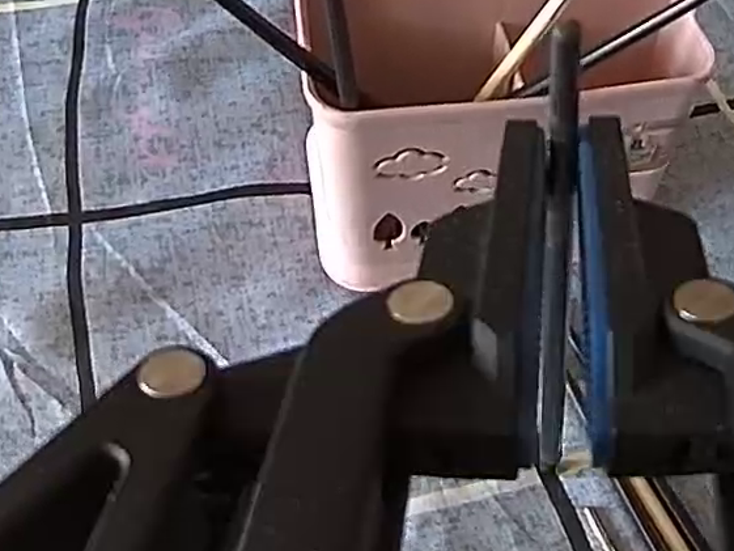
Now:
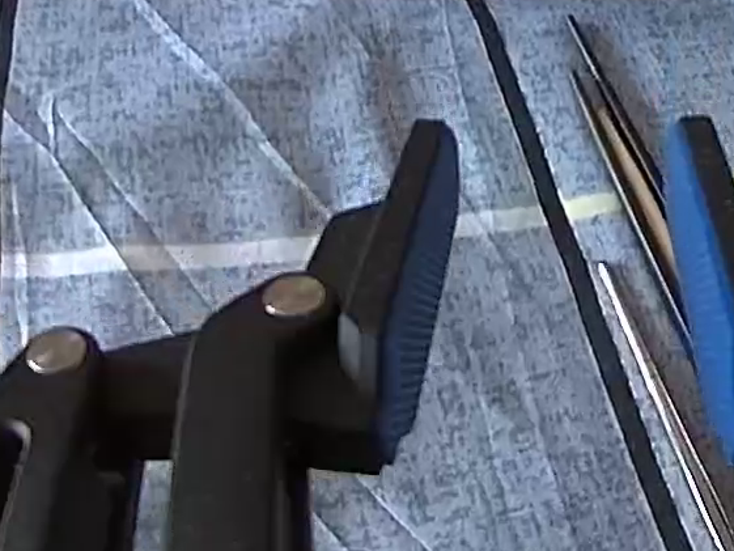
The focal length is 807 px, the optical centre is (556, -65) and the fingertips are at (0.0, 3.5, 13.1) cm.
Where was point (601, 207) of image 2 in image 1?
[583, 462]
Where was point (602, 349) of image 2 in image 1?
out of view
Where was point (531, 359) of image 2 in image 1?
out of view
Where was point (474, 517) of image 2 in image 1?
out of view
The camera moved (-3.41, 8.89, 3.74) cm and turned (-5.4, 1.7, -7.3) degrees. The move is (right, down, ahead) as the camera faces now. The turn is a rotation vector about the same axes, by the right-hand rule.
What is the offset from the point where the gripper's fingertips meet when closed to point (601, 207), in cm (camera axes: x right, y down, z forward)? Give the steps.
Match in image 1: (583, 462)
Lens distortion: too large to triangulate
Estimated depth: about 23.4 cm
Right of the camera: about 1.3 cm
Down from the camera: about 8.2 cm
Offset = (right, down, depth) - fingertips = (1.3, 8.2, 23.4) - (0.0, 3.5, 13.1) = (1.3, 4.7, 10.3) cm
Would closing now pinch that exact spot? no
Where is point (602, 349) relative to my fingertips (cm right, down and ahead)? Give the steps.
Match in image 1: out of view, so can't triangulate
Estimated depth: about 19.8 cm
Right of the camera: about 1.3 cm
Down from the camera: about 11.2 cm
Offset = (right, down, depth) - fingertips = (1.3, 11.2, 19.8) - (0.0, 3.5, 13.1) = (1.3, 7.7, 6.7) cm
Would closing now pinch that exact spot? no
